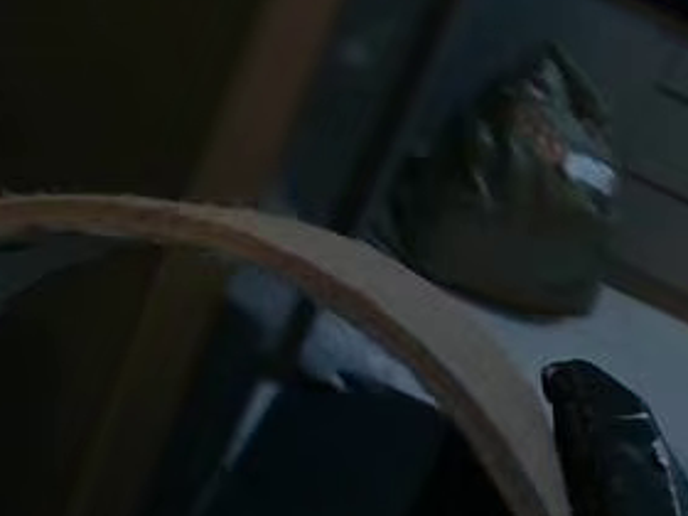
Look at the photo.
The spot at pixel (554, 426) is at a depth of 0.08 metres.
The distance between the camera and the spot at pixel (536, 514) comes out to 0.07 metres.
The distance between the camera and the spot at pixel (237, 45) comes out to 0.74 metres.
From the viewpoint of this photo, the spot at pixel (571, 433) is 0.08 metres away.
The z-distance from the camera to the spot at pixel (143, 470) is 0.91 metres.
